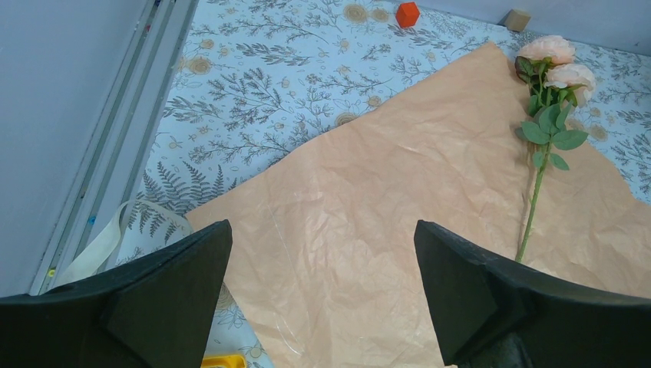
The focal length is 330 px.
If a left-to-right scan line sweeps across the photo, does it pass the gripper before or after the leafy green stem seen at (546, 147)?
A: before
B: after
-> A
Coming at the leafy green stem seen at (546, 147) from the side opposite the gripper: is that from the left or right in the image?
A: left
B: right
-> B
